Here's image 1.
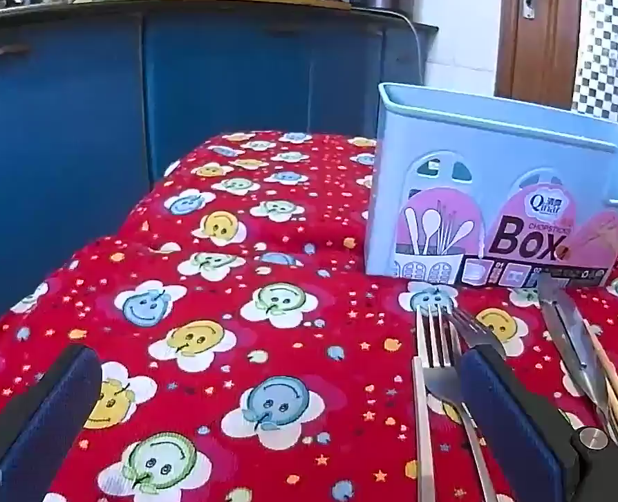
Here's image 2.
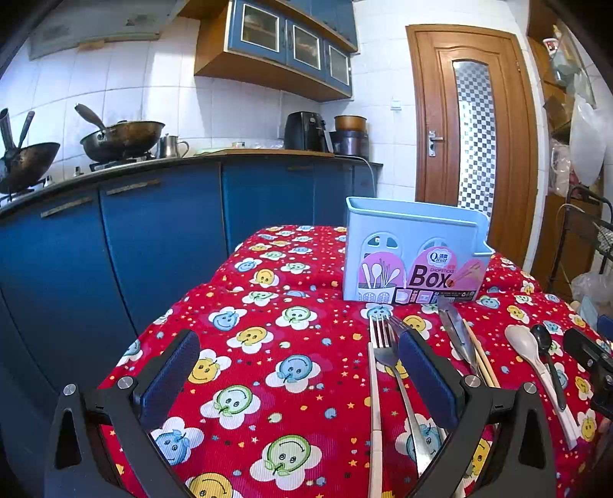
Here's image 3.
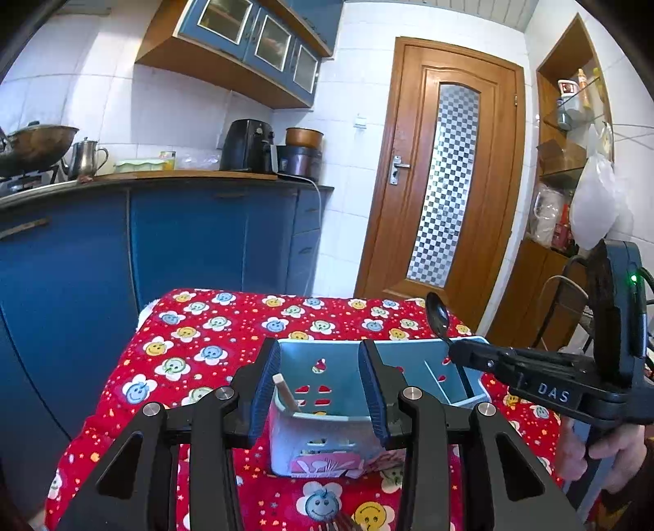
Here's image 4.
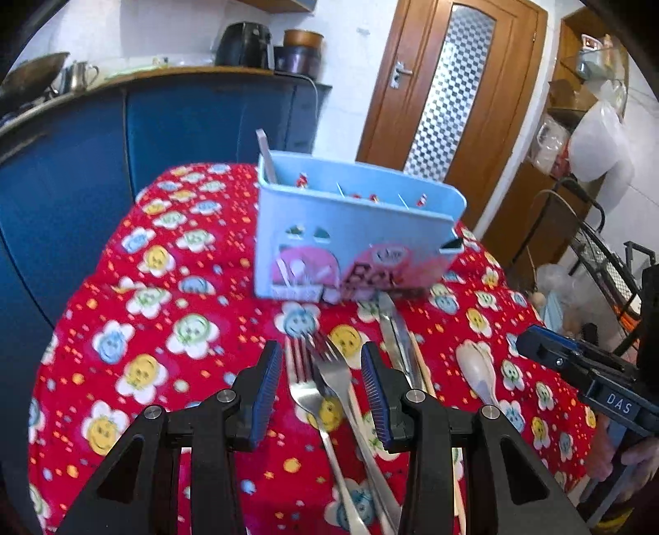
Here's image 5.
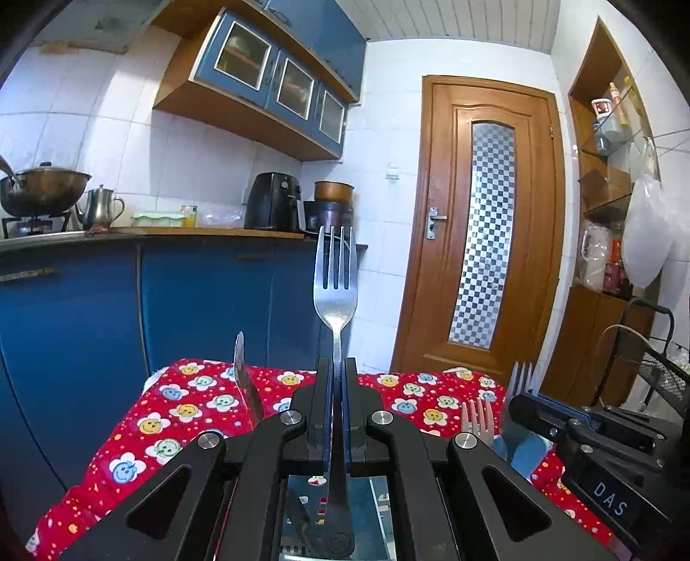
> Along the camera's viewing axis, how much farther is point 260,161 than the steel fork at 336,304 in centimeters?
Around 118.3 cm.
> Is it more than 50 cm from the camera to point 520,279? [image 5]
Yep.
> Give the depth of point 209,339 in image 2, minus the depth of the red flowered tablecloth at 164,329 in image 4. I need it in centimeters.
3.3 cm.
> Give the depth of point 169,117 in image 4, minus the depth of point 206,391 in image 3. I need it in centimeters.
25.9 cm.
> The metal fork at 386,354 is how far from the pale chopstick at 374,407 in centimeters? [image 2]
Around 5.8 cm.
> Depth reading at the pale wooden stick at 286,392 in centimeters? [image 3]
Around 11.3 cm.
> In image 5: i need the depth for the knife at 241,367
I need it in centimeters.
Around 11.8 cm.
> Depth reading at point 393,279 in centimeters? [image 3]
Around 155.1 cm.
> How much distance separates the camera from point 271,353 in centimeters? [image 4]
Around 10.6 cm.
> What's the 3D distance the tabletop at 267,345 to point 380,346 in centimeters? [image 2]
Around 10.0 cm.
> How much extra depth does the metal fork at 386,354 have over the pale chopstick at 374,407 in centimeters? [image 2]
Around 5.0 cm.
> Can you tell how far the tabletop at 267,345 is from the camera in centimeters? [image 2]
Around 19.9 cm.
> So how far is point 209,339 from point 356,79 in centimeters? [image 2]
Around 194.7 cm.
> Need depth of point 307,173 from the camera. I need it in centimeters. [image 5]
Around 165.4 cm.
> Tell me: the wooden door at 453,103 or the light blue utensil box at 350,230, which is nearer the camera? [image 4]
The light blue utensil box.
